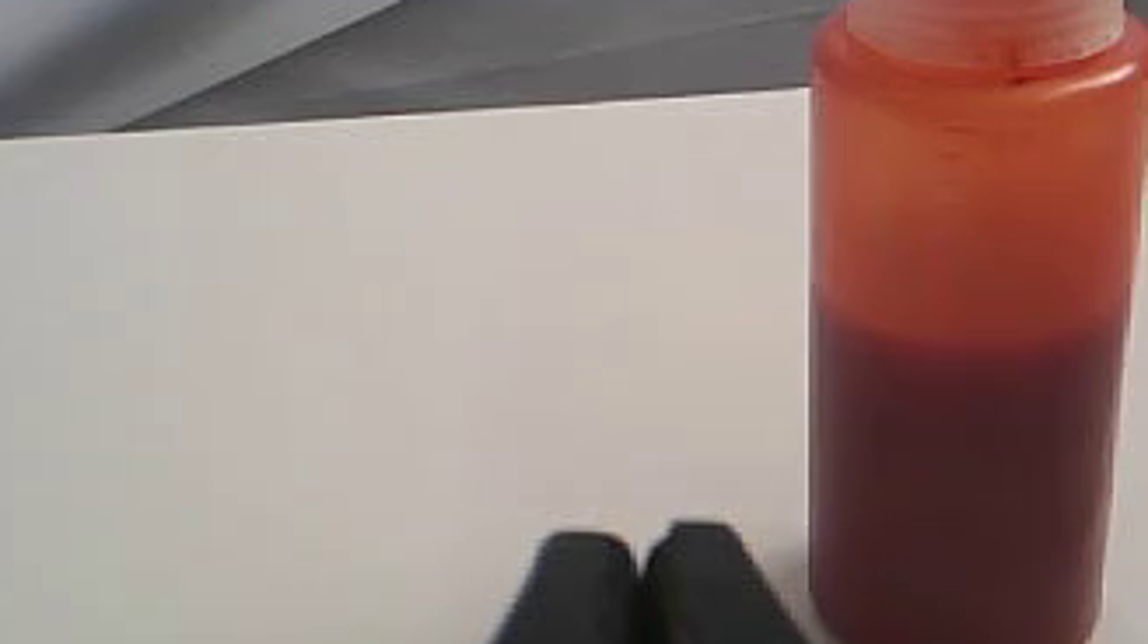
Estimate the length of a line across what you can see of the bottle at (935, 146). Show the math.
Actual size ≈ 6.8 cm
Edge pixels: (812, 134), (1146, 169)
Size in the image = √((1146 − 812)² + (169 − 134)²) = 336 px
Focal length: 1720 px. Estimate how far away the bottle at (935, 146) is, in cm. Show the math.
Depth = focal length × actual size ÷ size in the image = 1720 × 6.8 ÷ 336 = 34.8 cm
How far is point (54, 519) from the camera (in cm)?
47.0
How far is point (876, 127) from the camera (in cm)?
33.8
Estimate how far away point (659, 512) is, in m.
0.460
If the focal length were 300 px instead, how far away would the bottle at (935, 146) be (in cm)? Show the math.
Depth = focal length × actual size ÷ size in the image = 300 × 6.8 ÷ 336 = 6.1 cm
